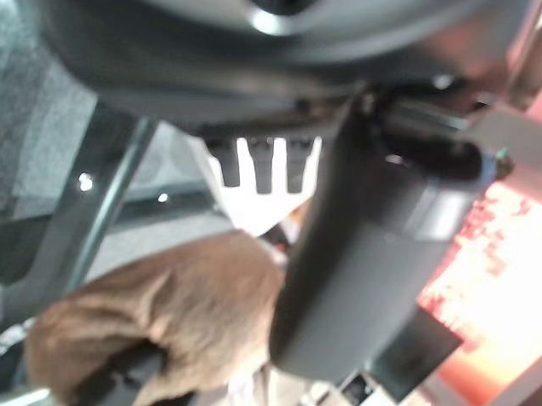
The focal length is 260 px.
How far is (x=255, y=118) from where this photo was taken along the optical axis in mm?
69

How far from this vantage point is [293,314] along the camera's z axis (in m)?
0.074

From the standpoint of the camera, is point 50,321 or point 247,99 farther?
point 50,321

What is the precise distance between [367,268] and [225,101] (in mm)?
48

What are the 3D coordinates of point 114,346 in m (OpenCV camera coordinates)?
(-0.090, 0.083, 0.151)

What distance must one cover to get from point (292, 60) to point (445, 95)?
0.100 feet

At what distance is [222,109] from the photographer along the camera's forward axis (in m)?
0.062

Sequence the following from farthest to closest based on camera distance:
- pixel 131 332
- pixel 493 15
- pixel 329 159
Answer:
pixel 131 332
pixel 329 159
pixel 493 15

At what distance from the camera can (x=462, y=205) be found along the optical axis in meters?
0.048

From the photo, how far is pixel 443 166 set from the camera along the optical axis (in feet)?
0.156

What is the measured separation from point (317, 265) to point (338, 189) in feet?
0.066

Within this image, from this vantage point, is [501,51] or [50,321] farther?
[50,321]

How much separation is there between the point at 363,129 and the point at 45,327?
0.664 ft

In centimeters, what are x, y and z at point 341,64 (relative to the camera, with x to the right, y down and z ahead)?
(1.3, -2.6, 4.9)

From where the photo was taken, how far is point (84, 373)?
0.496 feet

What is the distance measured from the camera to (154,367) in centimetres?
15.2

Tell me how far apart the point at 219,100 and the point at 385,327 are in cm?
6.9

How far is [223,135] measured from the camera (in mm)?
88

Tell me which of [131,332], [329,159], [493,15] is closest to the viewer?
[493,15]

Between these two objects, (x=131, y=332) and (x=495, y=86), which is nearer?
(x=495, y=86)

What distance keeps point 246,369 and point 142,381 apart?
0.062 meters

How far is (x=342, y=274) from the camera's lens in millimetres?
59

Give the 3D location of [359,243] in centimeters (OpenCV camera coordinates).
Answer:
(1.9, 0.9, 5.4)
